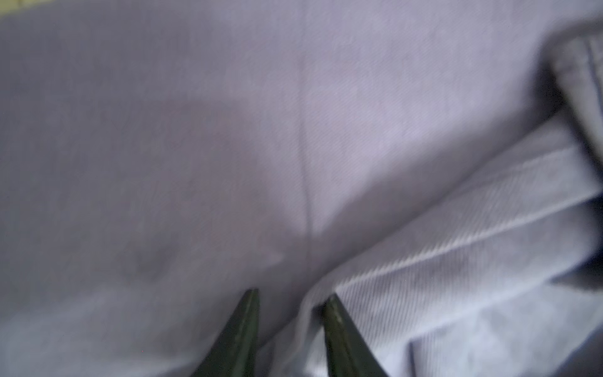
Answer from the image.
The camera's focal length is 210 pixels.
depth reading for the spot at (x=396, y=19): 10.1 centimeters
camera range to the spot at (x=478, y=73): 10.7 centimeters
range to the spot at (x=120, y=62): 8.6 centimeters
distance camera to the spot at (x=103, y=294): 8.9 centimeters
